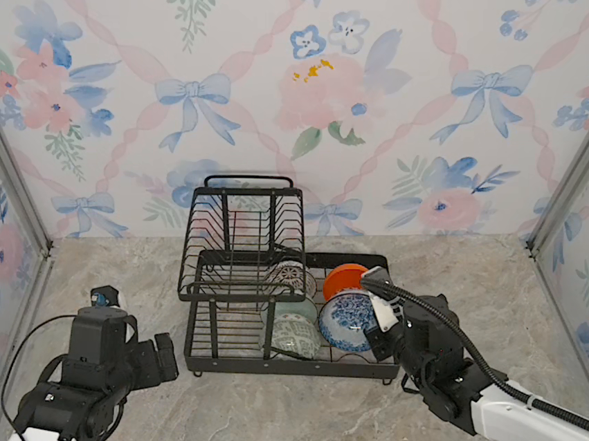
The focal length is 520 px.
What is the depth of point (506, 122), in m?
1.03
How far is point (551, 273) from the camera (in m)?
1.23
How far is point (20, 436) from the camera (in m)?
0.50
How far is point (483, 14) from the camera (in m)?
0.88
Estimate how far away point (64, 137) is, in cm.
104.6
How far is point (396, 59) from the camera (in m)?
0.94
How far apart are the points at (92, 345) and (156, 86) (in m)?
0.60
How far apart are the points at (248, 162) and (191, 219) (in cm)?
24.4
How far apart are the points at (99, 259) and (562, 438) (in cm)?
98.6
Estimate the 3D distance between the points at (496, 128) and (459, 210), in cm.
21.1
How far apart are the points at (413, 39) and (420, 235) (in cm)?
47.8
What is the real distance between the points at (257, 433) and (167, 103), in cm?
64.8
